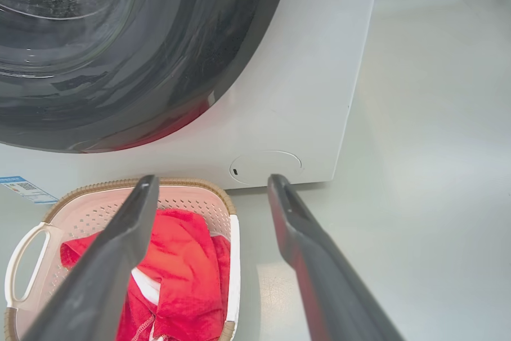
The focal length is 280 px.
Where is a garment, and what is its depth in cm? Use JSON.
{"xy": [175, 302], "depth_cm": 33.6}
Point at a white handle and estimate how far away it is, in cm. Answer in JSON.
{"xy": [43, 228], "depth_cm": 40.0}
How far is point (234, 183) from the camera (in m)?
0.491
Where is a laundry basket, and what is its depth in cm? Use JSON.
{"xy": [78, 217], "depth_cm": 43.6}
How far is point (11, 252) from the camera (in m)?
0.569
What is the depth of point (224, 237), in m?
0.402
